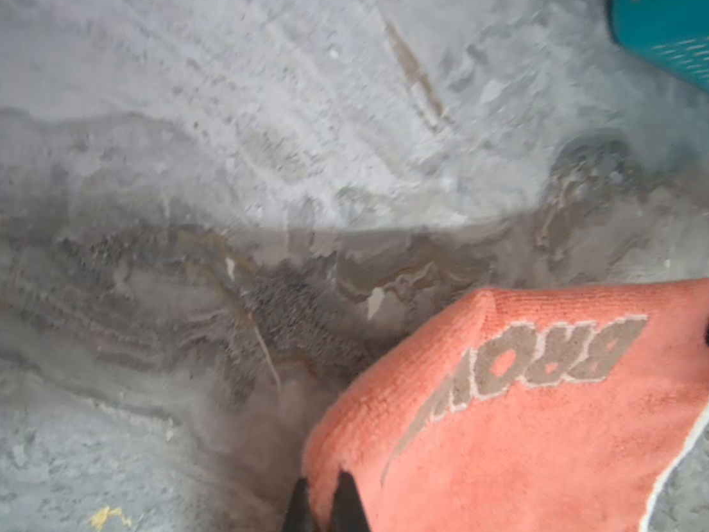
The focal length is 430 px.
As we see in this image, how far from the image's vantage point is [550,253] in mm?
240

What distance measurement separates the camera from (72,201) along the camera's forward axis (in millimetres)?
122

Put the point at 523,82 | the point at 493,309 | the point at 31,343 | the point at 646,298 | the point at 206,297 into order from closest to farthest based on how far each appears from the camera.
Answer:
the point at 31,343
the point at 206,297
the point at 493,309
the point at 646,298
the point at 523,82

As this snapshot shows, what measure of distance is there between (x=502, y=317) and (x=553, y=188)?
0.105m

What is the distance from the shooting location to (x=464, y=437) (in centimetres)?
19.1

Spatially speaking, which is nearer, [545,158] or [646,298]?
[646,298]

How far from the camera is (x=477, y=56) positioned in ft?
0.686

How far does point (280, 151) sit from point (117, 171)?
0.055 m

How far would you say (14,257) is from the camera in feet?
0.376

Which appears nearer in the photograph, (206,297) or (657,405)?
(206,297)

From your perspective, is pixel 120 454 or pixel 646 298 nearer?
pixel 120 454

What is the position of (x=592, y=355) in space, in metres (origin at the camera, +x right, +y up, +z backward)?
(0.105, -0.037, -0.201)

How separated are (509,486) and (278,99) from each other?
19.2cm

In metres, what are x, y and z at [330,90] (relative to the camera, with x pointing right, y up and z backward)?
(-0.010, 0.064, -0.167)

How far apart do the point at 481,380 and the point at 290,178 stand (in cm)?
11.0

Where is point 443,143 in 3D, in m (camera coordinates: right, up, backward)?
(0.040, 0.052, -0.199)

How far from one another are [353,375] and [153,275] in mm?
85

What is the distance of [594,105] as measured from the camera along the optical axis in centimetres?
26.0

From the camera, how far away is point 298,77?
16.0 centimetres

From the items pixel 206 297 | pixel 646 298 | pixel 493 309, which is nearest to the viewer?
pixel 206 297

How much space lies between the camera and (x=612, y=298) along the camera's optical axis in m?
0.187

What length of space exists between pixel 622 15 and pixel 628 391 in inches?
7.76

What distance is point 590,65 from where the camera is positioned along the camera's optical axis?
0.846 feet
